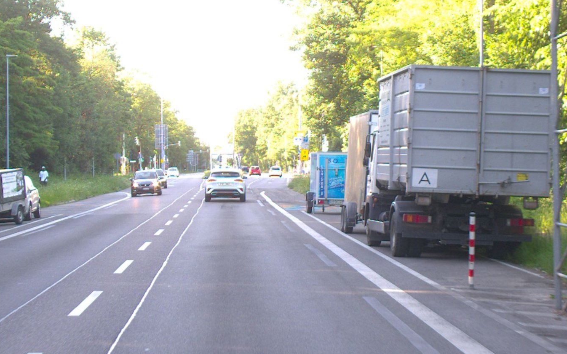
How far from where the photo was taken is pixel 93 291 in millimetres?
17557

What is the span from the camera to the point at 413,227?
23.8 meters

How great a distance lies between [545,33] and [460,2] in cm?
3670

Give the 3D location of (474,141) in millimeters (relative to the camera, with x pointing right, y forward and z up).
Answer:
(3059, 23280, 563)

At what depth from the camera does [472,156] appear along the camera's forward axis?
76.5 feet

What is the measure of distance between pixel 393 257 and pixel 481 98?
10.4 feet

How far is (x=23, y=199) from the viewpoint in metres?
42.5

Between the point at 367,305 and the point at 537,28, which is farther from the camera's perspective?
the point at 537,28

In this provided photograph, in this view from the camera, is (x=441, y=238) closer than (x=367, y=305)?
No

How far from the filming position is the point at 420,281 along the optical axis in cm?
1951

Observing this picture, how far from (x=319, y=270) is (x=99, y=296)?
498cm

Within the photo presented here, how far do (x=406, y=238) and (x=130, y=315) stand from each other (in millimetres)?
11460

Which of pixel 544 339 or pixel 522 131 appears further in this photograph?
pixel 522 131

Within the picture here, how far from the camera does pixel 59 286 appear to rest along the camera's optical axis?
18.3 m

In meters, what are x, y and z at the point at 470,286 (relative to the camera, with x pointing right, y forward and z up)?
(2.42, 18.78, -1.41)

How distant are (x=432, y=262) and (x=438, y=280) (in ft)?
13.2

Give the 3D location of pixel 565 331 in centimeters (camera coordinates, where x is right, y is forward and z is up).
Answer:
(266, 1368, -145)

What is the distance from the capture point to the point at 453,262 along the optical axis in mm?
23551

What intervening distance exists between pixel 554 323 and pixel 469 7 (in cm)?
6159

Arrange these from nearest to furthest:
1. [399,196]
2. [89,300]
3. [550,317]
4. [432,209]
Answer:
[550,317], [89,300], [432,209], [399,196]

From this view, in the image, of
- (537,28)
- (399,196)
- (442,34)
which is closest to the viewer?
(399,196)

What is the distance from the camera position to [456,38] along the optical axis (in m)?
66.3

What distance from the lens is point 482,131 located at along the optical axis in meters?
23.3
